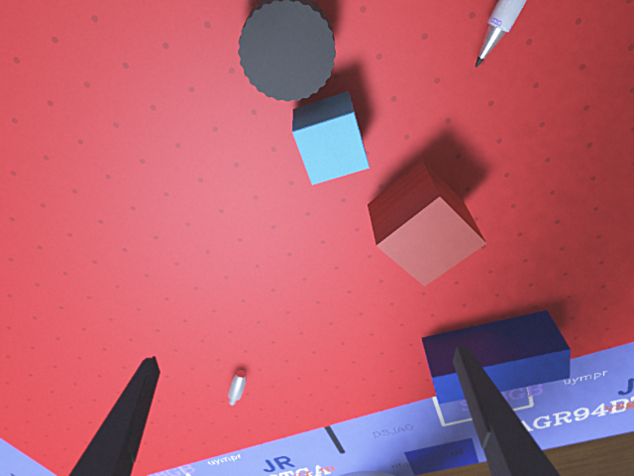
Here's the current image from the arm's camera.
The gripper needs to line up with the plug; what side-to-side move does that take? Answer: 51 mm left
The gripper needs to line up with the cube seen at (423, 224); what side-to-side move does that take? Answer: 59 mm right
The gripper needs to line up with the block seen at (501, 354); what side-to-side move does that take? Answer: 127 mm right
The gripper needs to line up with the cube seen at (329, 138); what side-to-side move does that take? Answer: 13 mm right
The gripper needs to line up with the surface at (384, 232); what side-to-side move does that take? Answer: 41 mm right
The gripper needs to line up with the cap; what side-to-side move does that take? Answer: 5 mm left
